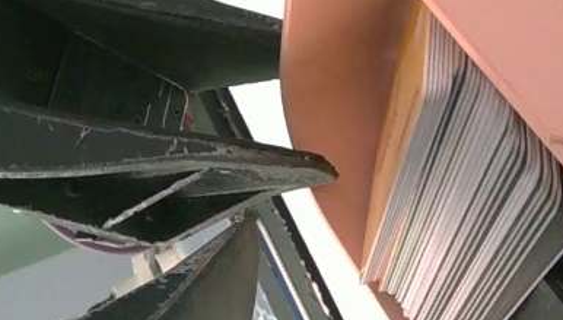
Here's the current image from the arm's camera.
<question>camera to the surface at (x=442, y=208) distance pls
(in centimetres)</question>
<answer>The z-distance from the camera to the surface at (x=442, y=208) is 14.1 cm.</answer>
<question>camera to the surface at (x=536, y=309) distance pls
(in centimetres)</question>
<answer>The z-distance from the camera to the surface at (x=536, y=309) is 10.3 cm.</answer>
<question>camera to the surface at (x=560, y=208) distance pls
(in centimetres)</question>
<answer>The z-distance from the camera to the surface at (x=560, y=208) is 10.6 cm.</answer>
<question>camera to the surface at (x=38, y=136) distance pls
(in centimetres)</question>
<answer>The z-distance from the camera to the surface at (x=38, y=136) is 17.7 cm.</answer>
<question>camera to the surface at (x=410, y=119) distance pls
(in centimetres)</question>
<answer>The z-distance from the camera to the surface at (x=410, y=119) is 15.2 cm.</answer>
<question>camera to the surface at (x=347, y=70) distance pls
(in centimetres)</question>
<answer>The z-distance from the camera to the surface at (x=347, y=70) is 18.2 cm.</answer>
